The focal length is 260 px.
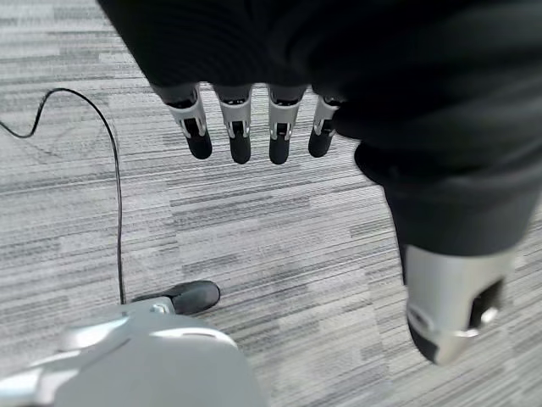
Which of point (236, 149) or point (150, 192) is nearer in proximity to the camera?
point (236, 149)

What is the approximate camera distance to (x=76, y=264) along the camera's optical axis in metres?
0.556

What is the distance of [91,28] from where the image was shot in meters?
0.626

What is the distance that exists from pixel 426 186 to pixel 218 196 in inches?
24.76

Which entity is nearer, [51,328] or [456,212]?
[456,212]

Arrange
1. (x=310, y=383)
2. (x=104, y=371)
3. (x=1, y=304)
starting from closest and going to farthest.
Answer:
(x=104, y=371) < (x=1, y=304) < (x=310, y=383)

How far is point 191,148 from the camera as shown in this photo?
0.160 metres

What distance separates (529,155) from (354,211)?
2.381 feet

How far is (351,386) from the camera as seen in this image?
67.9 centimetres

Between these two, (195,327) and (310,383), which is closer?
(195,327)

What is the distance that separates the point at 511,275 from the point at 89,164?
1.266 m

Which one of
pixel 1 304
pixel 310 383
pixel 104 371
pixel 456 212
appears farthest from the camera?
pixel 310 383

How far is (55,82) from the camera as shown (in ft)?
1.955

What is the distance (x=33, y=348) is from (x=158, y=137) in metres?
0.499

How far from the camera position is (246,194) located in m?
0.666

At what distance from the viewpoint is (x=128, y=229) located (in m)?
0.591

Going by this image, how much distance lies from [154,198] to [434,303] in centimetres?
63.3

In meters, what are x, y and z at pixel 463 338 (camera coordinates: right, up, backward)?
(0.056, -0.036, -0.080)

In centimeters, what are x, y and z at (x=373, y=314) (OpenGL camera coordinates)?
(26.0, -25.5, -72.0)

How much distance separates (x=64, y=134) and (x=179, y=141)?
238 millimetres

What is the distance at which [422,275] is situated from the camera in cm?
7.2

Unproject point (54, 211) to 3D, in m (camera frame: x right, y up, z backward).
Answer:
(-0.467, 0.017, -0.560)

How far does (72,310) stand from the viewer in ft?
1.780
